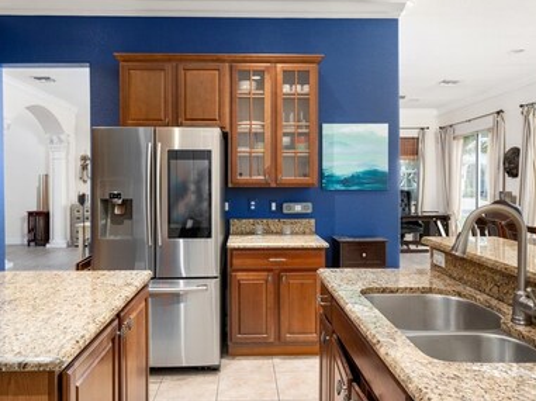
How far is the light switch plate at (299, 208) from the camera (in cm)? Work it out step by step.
Edges: (281, 208), (313, 208)
Real size ~ 28.7 cm
Size in the image = 313 - 281 = 32 px
Focal length ~ 390 px
Distance from the camera = focal length * real size / size in the image = 390 * 28.7 / 32 = 349.8 cm
